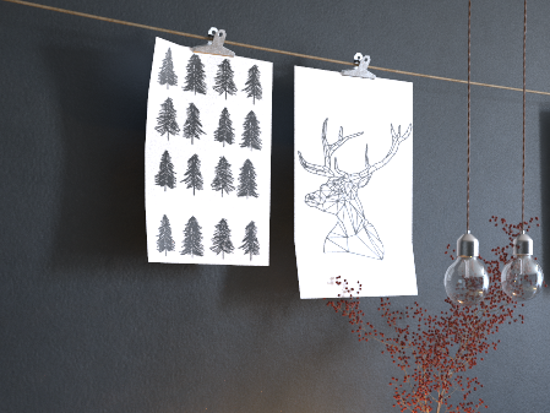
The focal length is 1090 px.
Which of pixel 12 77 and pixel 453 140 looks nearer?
pixel 12 77

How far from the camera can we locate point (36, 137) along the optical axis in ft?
8.81

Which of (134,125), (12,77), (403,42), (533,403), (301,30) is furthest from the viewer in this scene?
(533,403)

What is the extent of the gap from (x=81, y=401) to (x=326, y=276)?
2.55 ft

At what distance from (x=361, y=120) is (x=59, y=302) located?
105 centimetres

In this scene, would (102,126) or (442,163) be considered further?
(442,163)

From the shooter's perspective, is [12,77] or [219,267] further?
[219,267]

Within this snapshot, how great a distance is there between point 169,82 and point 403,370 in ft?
4.05

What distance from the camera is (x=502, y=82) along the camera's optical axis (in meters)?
3.71

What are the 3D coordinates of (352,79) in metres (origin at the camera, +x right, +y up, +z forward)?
(0.22, 0.37, 3.18)

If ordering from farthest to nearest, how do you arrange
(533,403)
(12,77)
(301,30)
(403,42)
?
(533,403), (403,42), (301,30), (12,77)

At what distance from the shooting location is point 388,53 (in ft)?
11.1

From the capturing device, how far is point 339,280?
10.2ft

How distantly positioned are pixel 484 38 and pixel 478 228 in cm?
64

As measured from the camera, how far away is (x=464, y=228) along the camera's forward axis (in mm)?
3590

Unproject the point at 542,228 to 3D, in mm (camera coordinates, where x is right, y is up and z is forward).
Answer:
(952, -78, 3832)

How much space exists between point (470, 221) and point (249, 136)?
1007 millimetres

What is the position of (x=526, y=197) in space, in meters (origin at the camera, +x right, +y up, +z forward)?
(0.88, 0.03, 3.78)

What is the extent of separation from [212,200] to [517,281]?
822 millimetres

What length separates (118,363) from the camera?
9.19ft

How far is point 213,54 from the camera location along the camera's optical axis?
2883 millimetres

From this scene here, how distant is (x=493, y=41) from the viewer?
368 centimetres

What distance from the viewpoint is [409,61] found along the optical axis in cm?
345
